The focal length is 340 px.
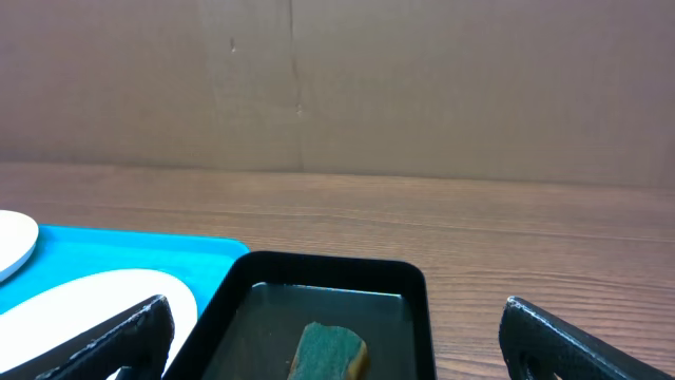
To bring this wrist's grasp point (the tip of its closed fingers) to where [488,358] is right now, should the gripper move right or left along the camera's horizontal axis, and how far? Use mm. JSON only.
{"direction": "right", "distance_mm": 130}

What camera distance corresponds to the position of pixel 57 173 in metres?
0.669

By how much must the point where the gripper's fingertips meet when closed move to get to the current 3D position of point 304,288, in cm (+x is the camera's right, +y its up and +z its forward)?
(-3.2, -7.0, 26.5)

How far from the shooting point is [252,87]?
0.589m

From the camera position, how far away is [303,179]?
0.622m

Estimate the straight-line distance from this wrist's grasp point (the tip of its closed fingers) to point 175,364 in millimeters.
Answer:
208

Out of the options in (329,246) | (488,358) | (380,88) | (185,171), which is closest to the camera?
(488,358)

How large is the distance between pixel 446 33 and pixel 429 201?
254mm

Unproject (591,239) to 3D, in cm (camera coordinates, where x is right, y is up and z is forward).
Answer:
(33.2, -6.5, 43.8)

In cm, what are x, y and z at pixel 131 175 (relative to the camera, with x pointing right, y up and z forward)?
(-38.9, 2.5, 65.1)

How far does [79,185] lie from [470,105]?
2.290 ft

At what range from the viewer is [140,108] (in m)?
0.640

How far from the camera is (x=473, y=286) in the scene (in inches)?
14.33

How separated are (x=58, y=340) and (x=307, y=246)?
0.258 metres

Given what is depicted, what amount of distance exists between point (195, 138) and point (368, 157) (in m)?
0.331

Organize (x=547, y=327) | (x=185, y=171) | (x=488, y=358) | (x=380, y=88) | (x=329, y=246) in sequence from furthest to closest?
1. (x=185, y=171)
2. (x=380, y=88)
3. (x=329, y=246)
4. (x=488, y=358)
5. (x=547, y=327)

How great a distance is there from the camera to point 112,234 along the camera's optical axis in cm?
44.2

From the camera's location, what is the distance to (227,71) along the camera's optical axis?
1.913 feet

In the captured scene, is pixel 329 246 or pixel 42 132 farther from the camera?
pixel 42 132

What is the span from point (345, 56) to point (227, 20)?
0.198 metres

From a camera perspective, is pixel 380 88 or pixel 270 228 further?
pixel 380 88

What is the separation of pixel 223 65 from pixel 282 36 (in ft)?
0.383

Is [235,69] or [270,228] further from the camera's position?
[235,69]

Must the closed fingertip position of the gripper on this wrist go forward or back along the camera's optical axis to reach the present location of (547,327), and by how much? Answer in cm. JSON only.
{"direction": "back", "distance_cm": 2.0}

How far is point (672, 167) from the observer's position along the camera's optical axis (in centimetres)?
54.4

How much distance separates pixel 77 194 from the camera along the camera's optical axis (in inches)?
22.82

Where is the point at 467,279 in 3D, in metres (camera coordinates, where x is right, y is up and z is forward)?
(0.146, -0.099, 0.374)
